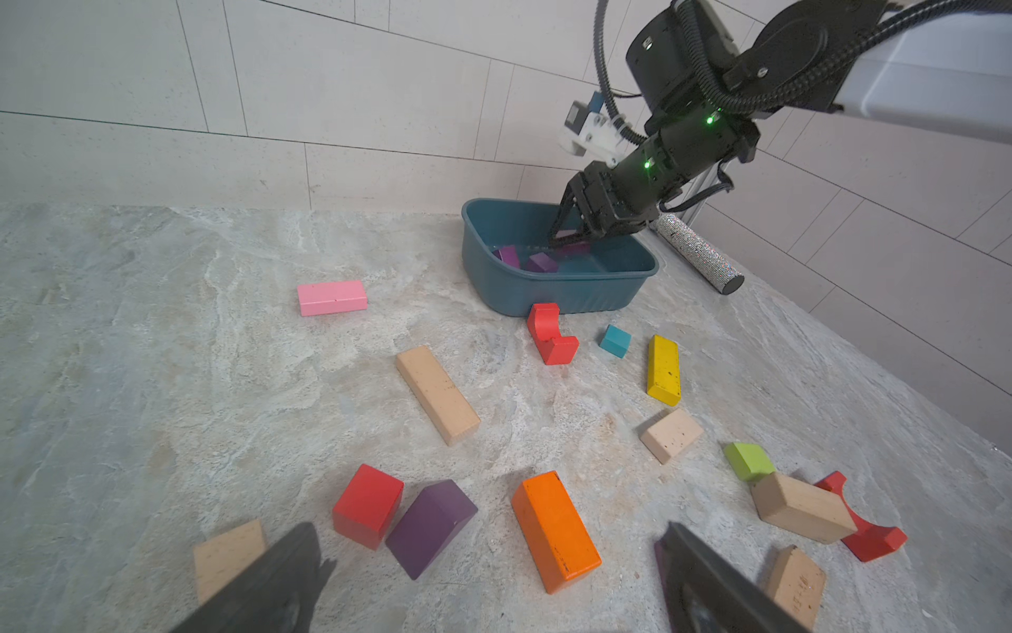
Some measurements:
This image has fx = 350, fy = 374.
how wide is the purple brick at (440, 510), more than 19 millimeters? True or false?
true
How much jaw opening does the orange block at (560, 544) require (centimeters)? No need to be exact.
Around 4 centimeters across.
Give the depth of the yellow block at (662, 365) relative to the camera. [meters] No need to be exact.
Maybe 0.38 meters.
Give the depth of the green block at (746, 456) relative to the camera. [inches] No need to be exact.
13 inches or so.
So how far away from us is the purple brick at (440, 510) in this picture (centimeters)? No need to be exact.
Somewhere near 21 centimeters.
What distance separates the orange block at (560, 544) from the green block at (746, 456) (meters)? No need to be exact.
My estimate is 0.21 meters.
